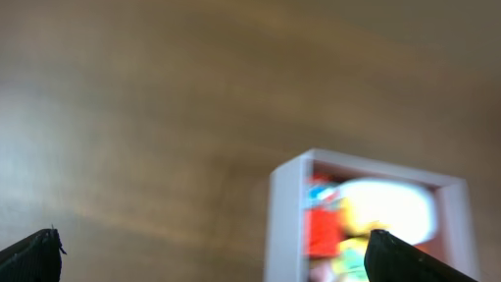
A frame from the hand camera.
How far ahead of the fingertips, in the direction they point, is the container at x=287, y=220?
20.1 cm
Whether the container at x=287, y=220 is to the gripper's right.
Yep
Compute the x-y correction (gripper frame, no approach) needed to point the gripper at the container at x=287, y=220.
Right: 8.0 cm, down: 16.8 cm
